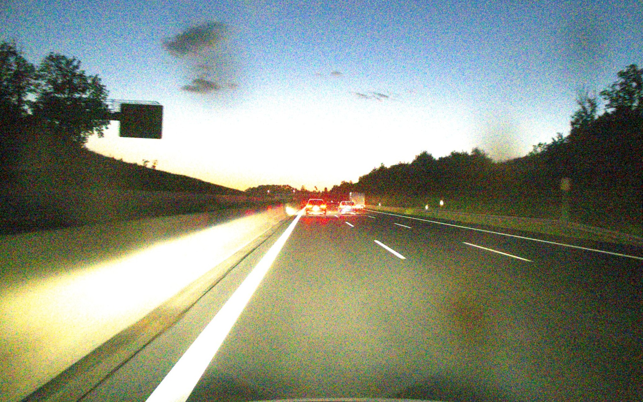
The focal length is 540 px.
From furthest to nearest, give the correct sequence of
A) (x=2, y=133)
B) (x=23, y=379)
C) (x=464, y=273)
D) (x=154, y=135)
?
(x=2, y=133) > (x=154, y=135) > (x=464, y=273) > (x=23, y=379)

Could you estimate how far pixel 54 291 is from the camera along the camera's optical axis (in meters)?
5.00

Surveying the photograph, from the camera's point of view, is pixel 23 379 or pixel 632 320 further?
pixel 632 320

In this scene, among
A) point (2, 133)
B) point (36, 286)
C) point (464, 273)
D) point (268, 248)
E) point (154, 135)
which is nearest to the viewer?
point (36, 286)

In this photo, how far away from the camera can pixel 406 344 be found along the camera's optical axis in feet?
19.5

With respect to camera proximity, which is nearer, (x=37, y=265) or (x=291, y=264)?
(x=37, y=265)

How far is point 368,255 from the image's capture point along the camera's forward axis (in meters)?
15.5

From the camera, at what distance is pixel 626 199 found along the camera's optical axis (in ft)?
104

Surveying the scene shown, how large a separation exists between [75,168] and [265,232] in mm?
49358

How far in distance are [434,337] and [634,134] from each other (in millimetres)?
45004

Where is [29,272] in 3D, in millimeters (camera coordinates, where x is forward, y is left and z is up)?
(4614, 2538, -606)

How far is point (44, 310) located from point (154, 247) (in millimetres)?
3477

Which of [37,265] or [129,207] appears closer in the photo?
[37,265]

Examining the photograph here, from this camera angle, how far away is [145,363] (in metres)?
5.07

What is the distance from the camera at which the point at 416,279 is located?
10945mm

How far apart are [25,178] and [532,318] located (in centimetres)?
5125

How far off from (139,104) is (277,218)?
19421mm

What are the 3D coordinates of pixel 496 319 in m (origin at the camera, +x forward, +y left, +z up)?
(7.29, -2.30, -1.56)

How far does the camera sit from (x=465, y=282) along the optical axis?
10.5 m

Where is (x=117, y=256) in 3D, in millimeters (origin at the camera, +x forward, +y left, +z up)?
(6646, 2571, -689)

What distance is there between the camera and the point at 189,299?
8430mm

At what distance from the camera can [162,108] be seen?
4804 cm

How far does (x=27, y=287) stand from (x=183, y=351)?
159 centimetres
